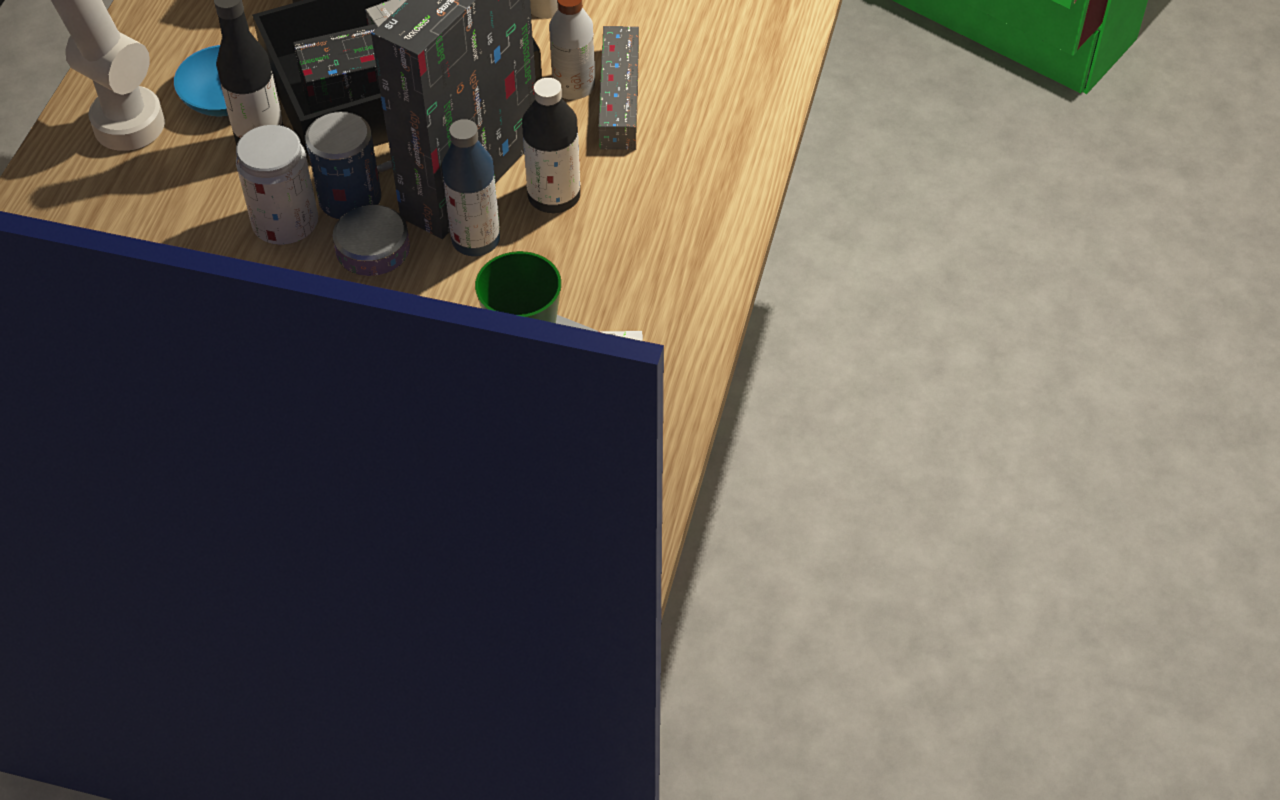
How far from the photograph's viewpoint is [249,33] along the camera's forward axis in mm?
2088

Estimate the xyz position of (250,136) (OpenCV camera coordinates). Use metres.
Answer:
(-0.435, -0.294, 2.068)

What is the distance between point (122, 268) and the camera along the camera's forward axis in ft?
4.971

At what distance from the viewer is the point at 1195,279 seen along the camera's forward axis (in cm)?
306.7

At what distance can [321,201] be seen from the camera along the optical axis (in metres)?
2.149

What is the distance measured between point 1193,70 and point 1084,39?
0.308 meters

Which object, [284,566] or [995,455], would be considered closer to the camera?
[284,566]

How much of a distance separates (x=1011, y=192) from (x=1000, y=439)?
0.528 metres

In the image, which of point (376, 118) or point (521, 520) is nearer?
point (521, 520)

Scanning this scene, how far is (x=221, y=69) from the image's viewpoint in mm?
2107

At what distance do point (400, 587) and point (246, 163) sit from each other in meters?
0.534

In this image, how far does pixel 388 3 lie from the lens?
7.463 ft

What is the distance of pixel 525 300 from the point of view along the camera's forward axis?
6.276ft

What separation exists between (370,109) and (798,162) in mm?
1206

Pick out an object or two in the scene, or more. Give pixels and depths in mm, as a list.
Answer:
- jar (276, 184): 2054 mm

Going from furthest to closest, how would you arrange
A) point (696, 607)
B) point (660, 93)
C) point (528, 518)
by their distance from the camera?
point (696, 607)
point (660, 93)
point (528, 518)

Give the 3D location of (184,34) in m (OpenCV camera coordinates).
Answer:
(-0.579, -0.464, 2.353)

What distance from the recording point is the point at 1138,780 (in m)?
2.532
